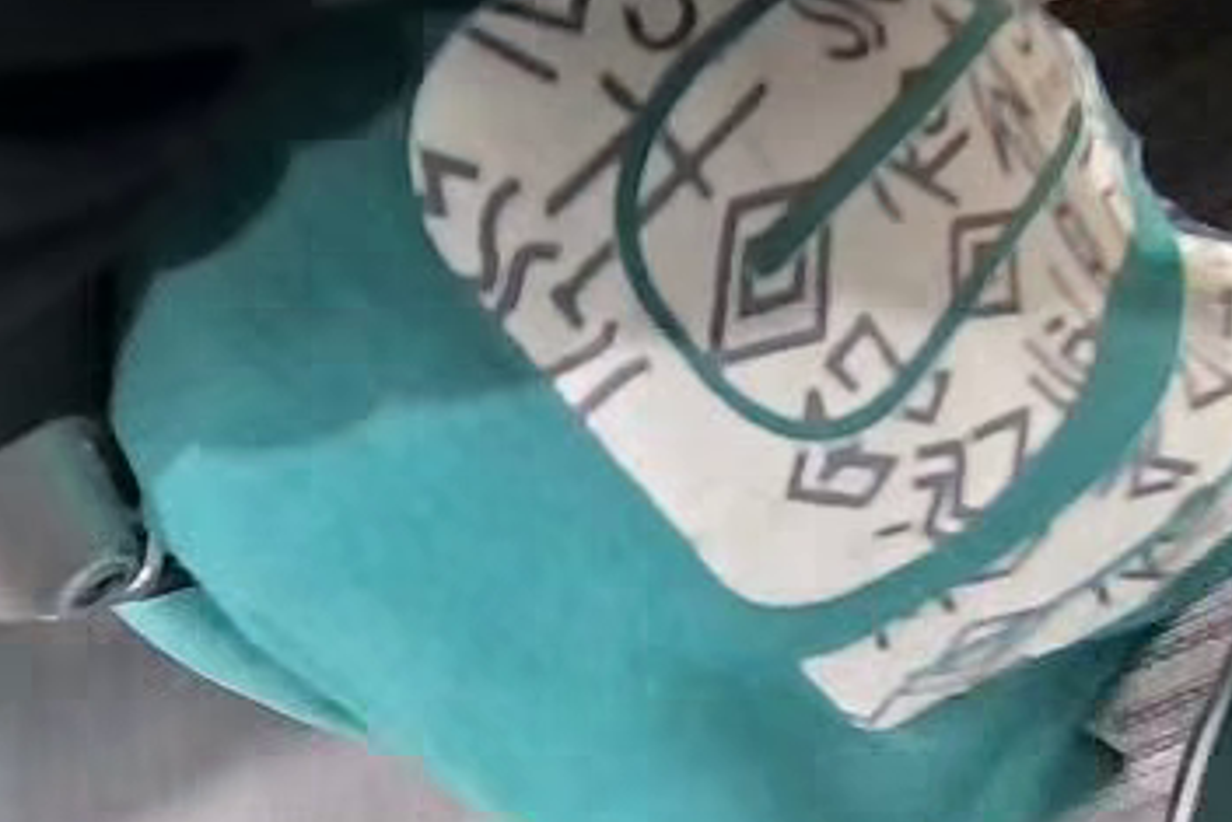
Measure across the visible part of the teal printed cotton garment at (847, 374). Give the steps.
Physical size ≈ 8.0 cm
Opposite edges: (501, 821), (1089, 64)
Apparent size = √((1089 − 501)² + (821 − 64)²) = 959 px
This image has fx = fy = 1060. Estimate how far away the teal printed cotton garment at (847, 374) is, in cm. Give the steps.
Distance from the camera = focal length × physical size ÷ apparent size = 1060 × 8.0 ÷ 959 = 8.8 cm
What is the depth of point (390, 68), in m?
0.08
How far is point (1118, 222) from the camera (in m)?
0.09
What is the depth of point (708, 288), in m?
0.09
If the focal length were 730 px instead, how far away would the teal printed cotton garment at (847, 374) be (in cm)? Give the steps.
Distance from the camera = focal length × physical size ÷ apparent size = 730 × 8.0 ÷ 959 = 6.1 cm
